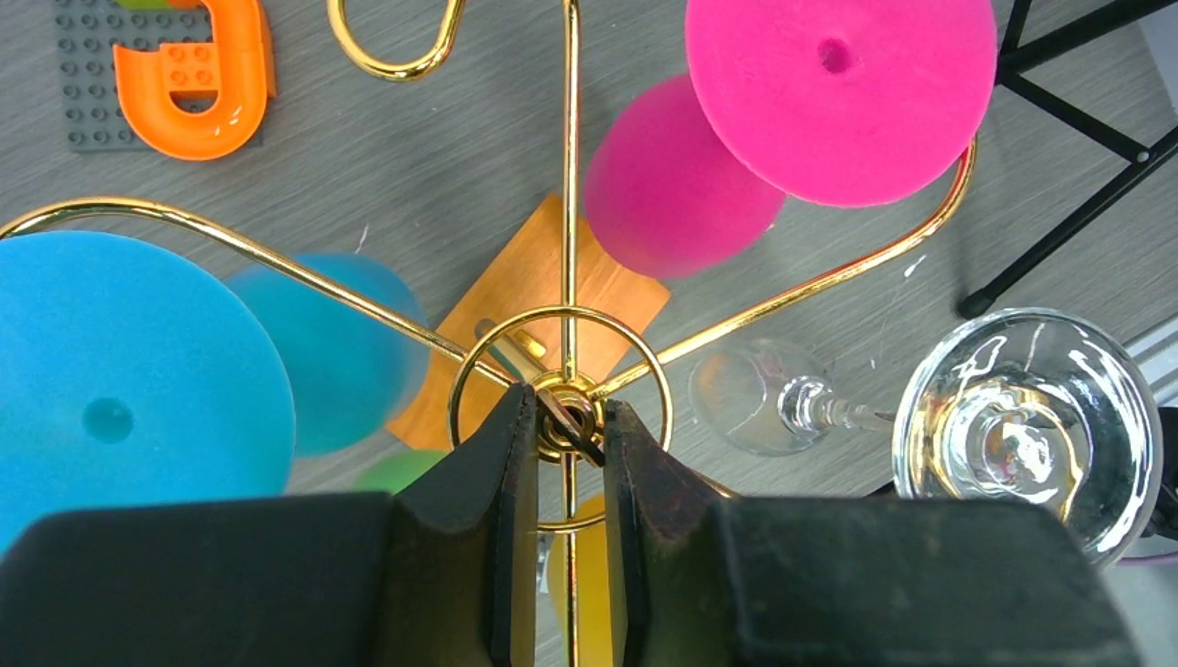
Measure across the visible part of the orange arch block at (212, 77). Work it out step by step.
Physical span ≈ 10.1 cm
Edges: (118, 87), (273, 71)
Span in the image = √((273 - 118)² + (87 - 71)²) = 156 px
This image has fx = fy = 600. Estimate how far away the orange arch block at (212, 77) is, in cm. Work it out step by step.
Depth = focal length · physical span / span in the image = 600 · 10.1 / 156 = 38.8 cm
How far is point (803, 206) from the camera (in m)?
0.49
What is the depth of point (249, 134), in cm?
41.5
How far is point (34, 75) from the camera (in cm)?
42.2
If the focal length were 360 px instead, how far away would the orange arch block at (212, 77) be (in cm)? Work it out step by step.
Depth = focal length · physical span / span in the image = 360 · 10.1 / 156 = 23.3 cm
